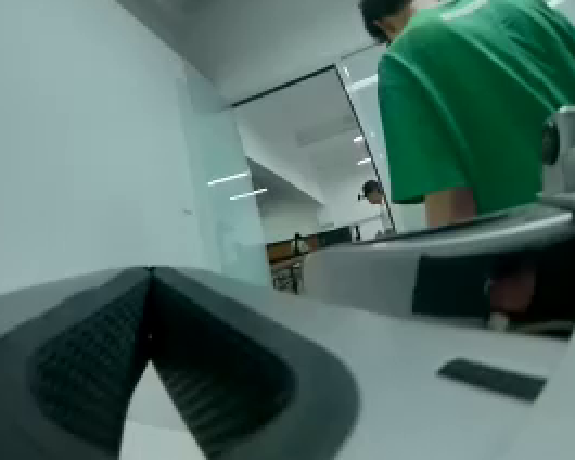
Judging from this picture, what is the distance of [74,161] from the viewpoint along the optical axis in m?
0.838

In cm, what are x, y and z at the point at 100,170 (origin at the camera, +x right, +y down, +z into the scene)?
(-60.0, -17.0, 95.4)

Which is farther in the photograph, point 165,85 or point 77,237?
point 165,85

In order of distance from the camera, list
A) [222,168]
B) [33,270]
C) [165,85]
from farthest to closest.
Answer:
[222,168]
[165,85]
[33,270]

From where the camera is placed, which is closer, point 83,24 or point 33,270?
point 33,270

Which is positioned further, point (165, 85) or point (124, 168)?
point (165, 85)

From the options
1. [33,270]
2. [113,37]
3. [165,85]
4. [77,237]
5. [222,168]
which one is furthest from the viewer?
[222,168]

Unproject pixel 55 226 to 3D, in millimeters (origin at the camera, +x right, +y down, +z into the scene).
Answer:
(-613, 31, 763)

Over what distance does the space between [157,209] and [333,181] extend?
10.361ft

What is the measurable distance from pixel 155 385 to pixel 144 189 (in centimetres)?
73.5

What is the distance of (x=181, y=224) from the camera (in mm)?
1443

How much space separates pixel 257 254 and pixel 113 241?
1.409 m

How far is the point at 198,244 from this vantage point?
158.4 cm

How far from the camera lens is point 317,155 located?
4154 mm

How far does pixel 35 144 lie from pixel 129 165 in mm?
431

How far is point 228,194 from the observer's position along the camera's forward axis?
202.4cm

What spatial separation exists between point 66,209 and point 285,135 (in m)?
3.175

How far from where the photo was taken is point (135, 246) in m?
1.120

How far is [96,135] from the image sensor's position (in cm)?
93.9

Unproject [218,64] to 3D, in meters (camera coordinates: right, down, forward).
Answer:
(-0.511, -1.369, 2.488)

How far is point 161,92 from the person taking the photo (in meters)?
1.411

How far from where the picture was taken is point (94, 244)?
0.911 metres

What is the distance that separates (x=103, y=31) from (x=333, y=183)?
3460 mm
